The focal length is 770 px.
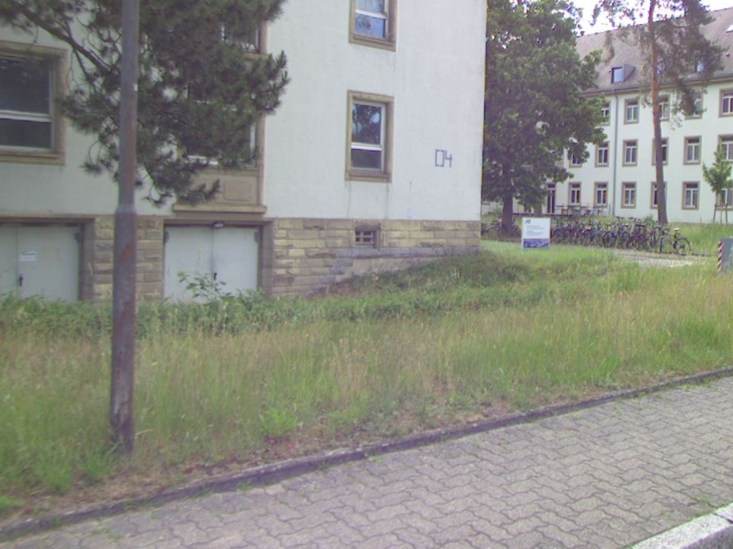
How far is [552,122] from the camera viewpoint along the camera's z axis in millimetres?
35189

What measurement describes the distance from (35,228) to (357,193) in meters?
7.75

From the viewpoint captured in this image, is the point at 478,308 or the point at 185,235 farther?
the point at 185,235

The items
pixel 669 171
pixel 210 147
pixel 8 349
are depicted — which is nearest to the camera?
pixel 8 349

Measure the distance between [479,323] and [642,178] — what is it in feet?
198

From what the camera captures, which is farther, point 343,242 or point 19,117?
point 343,242

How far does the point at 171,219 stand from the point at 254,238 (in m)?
2.22

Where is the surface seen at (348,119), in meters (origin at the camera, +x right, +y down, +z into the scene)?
(-0.52, -4.58, 23.68)

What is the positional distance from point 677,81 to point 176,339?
50.9 metres

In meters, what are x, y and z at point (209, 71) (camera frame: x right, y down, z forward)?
(-2.34, -2.96, 11.70)

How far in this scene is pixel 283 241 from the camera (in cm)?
1913

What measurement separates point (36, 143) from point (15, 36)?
202cm

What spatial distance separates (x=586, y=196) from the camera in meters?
68.4

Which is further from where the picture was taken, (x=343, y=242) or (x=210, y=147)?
(x=343, y=242)

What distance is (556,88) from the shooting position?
35.0 metres

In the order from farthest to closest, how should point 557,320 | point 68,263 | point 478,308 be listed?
point 68,263 → point 478,308 → point 557,320

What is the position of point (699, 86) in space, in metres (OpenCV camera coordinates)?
(22.02, -11.90, 49.12)

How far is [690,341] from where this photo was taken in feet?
23.5

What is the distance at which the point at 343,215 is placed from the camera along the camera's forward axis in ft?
66.0

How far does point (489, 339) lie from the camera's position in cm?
676

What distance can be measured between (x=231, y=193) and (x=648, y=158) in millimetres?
52777

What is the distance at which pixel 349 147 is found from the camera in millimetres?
19992

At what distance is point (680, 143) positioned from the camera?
60.6m
